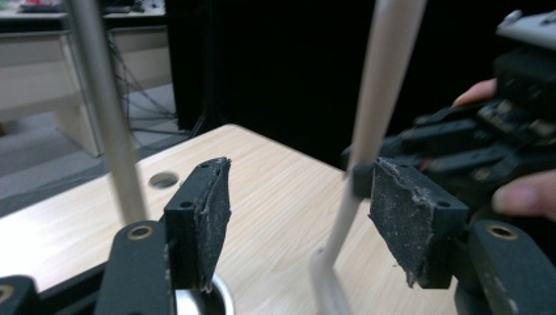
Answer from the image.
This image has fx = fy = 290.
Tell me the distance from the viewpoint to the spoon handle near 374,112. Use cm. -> 14.5 cm
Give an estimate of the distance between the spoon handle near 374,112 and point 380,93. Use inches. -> 0.4 in
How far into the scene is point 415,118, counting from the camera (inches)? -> 36.7 in
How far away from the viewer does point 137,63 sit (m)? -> 1.484 m
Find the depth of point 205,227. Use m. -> 0.074 m
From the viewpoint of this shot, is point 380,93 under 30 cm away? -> yes
